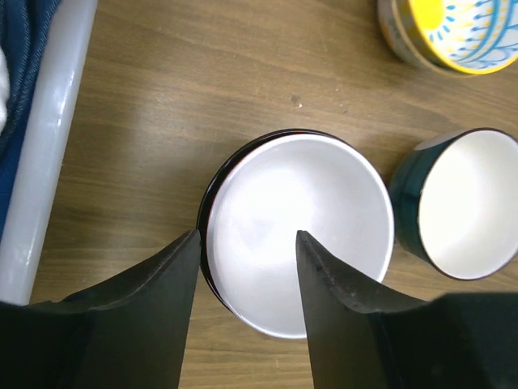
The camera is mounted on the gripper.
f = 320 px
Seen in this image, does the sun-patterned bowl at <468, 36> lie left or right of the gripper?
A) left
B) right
B
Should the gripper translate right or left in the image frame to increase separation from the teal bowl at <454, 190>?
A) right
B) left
B
